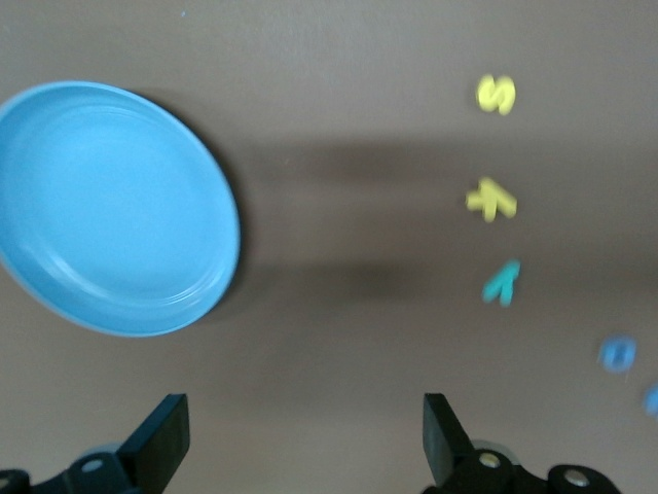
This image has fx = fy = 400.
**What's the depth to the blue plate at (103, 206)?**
about 31.0 cm

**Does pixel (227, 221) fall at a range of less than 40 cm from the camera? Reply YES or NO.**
YES

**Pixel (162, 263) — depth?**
about 32.5 cm

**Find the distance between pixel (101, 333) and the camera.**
about 36.5 cm

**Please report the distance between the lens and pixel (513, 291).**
about 32.7 cm

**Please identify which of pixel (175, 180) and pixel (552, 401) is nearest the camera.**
pixel (175, 180)

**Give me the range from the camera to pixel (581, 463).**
about 39.1 cm

